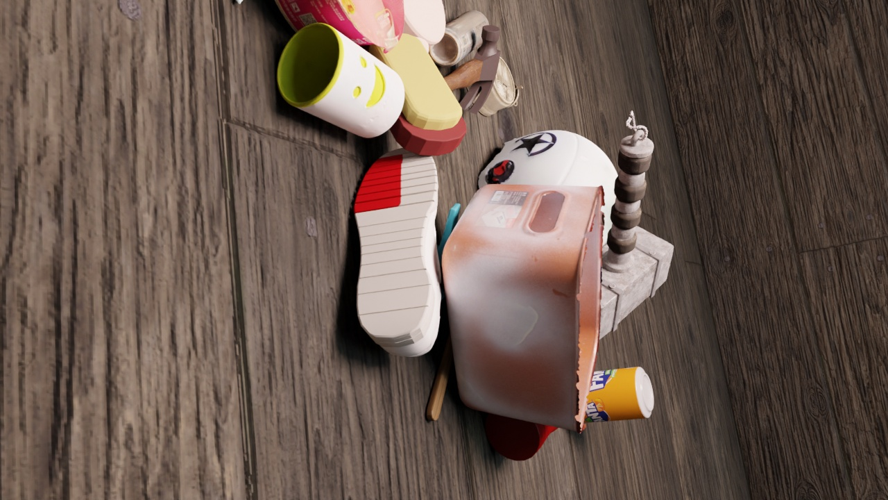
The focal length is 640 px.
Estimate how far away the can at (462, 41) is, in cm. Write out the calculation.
Opposite edges: (433, 60), (485, 16)
Actual span parallel to the image plane ~ 10.1 cm
Span in pixels = sqrt((485 - 433)**2 + (60 - 16)**2) = 68 px
Depth = focal length * actual span / span in pixels = 640 * 10.1 / 68 = 95.1 cm
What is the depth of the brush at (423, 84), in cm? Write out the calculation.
Opposite edges: (404, 34), (437, 156)
Actual span parallel to the image plane ~ 14.2 cm
Span in pixels = sqrt((437 - 404)**2 + (156 - 34)**2) = 126 px
Depth = focal length * actual span / span in pixels = 640 * 14.2 / 126 = 72.1 cm
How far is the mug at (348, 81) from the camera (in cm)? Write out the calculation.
Opposite edges: (284, 47), (395, 123)
Actual span parallel to the image plane ~ 13.6 cm
Span in pixels = sqrt((395 - 284)**2 + (123 - 47)**2) = 135 px
Depth = focal length * actual span / span in pixels = 640 * 13.6 / 135 = 64.5 cm
